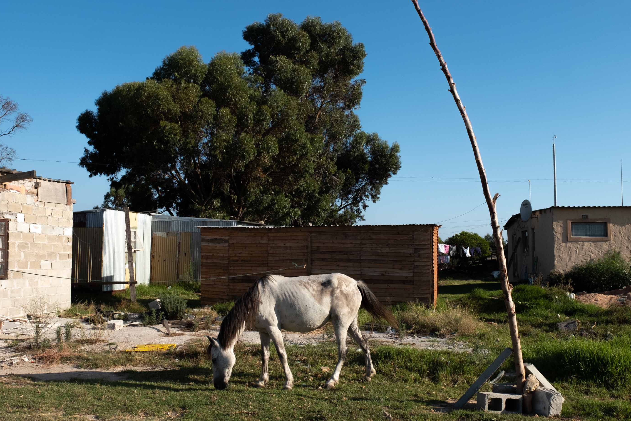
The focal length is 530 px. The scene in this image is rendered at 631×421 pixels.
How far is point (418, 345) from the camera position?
10069 millimetres

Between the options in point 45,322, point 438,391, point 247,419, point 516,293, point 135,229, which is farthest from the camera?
point 135,229

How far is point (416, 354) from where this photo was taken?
8.61 m

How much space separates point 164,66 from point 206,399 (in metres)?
21.6

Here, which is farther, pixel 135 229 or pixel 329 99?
pixel 329 99

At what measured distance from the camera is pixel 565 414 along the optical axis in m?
5.94

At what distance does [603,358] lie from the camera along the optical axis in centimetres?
743

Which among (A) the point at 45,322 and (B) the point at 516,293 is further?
(B) the point at 516,293

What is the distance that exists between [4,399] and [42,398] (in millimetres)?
437

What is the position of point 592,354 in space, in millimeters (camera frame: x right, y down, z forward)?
(3954, 2048, 7539)

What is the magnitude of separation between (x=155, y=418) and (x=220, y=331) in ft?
4.87

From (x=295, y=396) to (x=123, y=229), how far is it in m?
14.4

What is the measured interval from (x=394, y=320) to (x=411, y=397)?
56.2 inches

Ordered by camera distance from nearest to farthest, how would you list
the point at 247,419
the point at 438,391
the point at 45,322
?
1. the point at 247,419
2. the point at 438,391
3. the point at 45,322

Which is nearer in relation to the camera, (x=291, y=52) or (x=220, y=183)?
(x=220, y=183)

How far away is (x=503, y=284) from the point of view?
243 inches

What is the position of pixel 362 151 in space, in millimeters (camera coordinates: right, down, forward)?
(3005, -3757, 33974)

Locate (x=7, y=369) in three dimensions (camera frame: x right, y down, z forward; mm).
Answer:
(-4870, 2508, 8429)

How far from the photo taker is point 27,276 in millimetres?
13771

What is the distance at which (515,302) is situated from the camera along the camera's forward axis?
13.9m

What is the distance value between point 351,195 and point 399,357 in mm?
26877

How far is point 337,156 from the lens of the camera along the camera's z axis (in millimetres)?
33667

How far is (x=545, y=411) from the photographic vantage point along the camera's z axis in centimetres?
589
